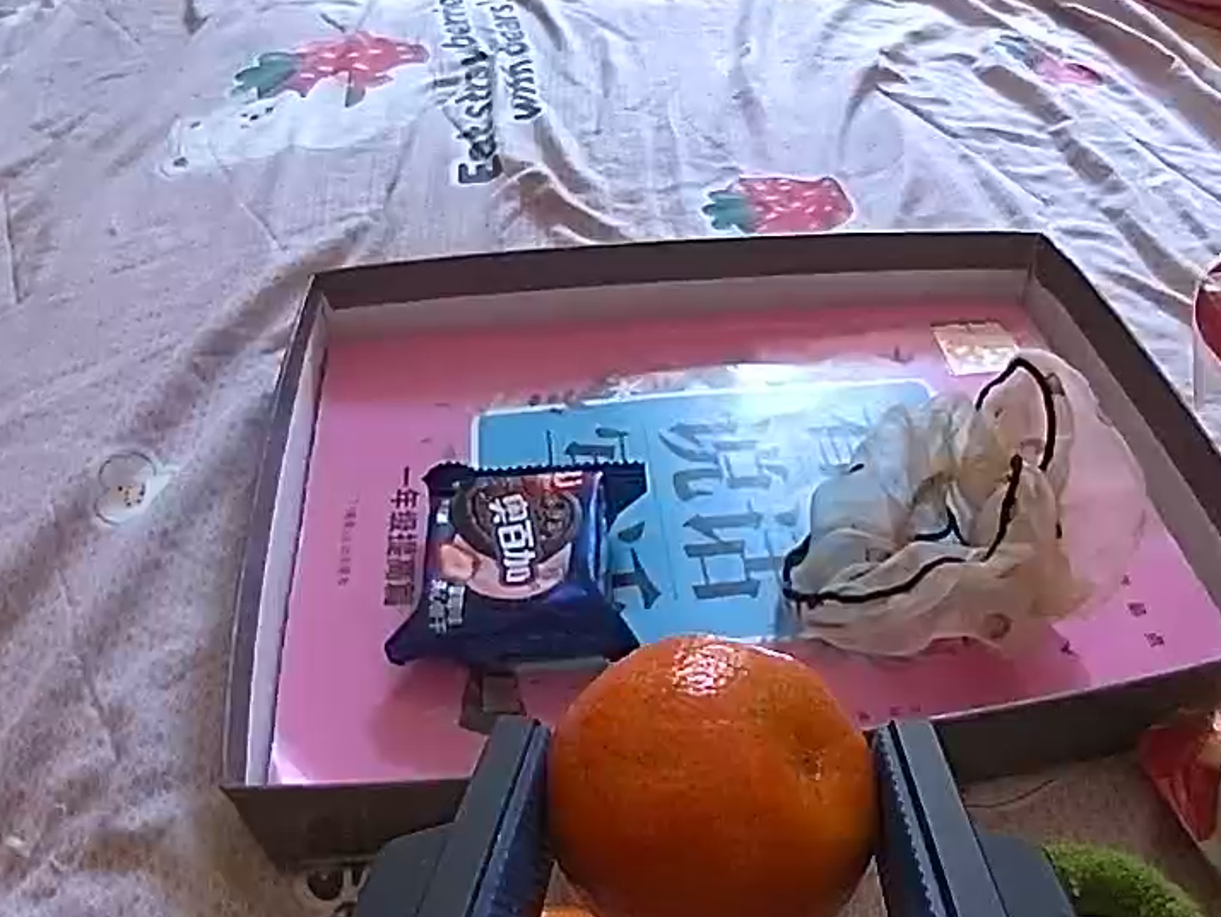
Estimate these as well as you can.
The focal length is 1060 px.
<question>Is there more horizontal room between the white bag at <982, 517> and the left edge of the photo than between it and the right edge?</question>
<answer>Yes</answer>
<question>Tapping the white bag at <982, 517> on its right edge sends it which way, away from the centre or toward the centre of the image?</question>
<answer>Toward the centre</answer>
